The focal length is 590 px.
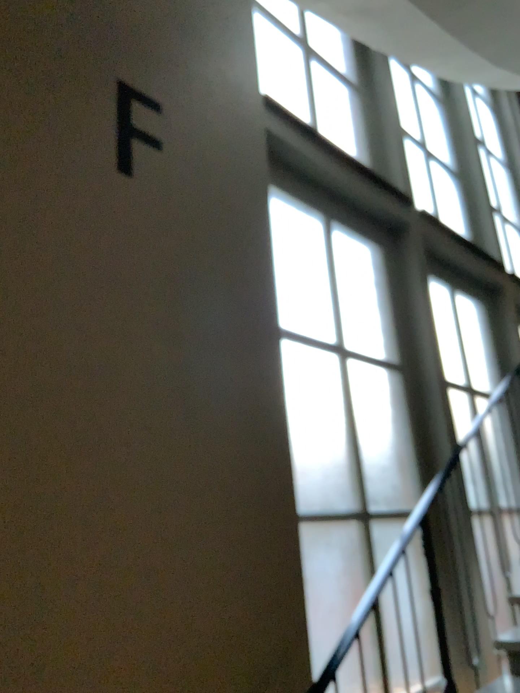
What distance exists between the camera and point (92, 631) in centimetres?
153

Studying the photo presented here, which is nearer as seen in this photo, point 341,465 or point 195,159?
point 195,159

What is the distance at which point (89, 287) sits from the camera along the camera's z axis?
6.00 ft

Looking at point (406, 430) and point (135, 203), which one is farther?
point (406, 430)

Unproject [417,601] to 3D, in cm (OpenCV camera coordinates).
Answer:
(65, 108, 244)

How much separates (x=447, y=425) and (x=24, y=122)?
2895 mm

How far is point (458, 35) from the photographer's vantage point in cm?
341

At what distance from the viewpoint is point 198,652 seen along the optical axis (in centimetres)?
176

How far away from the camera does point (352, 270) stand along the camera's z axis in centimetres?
372

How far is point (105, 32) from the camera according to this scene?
7.13ft

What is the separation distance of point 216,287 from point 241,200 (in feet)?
1.59

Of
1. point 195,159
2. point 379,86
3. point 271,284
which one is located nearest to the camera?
point 195,159

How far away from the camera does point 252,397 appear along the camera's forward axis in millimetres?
2248

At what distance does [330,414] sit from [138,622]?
167 centimetres

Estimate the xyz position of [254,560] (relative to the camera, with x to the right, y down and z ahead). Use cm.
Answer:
(-1, 76, 204)

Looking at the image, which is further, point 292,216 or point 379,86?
point 379,86

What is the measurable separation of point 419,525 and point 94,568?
158 cm

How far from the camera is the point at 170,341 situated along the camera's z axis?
202cm

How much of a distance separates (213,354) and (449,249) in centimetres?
304

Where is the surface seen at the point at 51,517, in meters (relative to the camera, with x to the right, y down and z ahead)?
(-0.54, 0.46, 1.53)

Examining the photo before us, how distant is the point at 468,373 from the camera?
4.48 m

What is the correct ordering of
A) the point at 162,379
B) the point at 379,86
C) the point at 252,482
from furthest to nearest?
the point at 379,86 > the point at 252,482 > the point at 162,379

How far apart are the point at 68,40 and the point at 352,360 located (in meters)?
2.24
